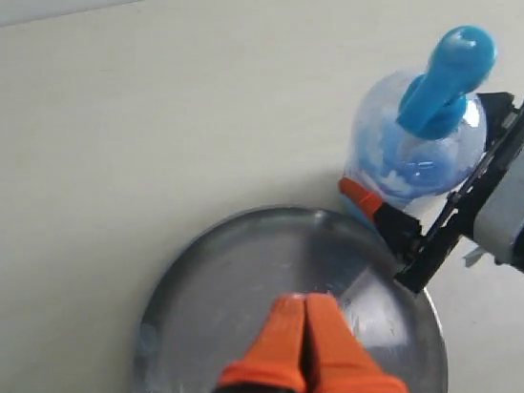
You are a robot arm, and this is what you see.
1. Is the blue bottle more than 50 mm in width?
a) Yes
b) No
a) Yes
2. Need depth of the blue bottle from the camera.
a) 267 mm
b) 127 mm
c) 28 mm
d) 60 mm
a) 267 mm
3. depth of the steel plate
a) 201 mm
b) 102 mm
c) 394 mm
c) 394 mm
